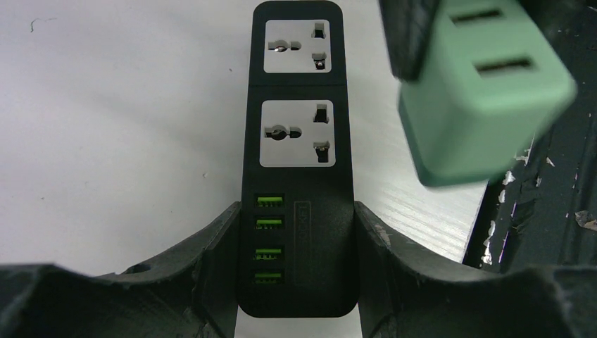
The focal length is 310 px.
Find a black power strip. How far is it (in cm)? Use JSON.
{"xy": [297, 249], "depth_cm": 12.3}
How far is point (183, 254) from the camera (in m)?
0.085
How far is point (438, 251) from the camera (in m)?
0.167
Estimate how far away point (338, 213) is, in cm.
12.7
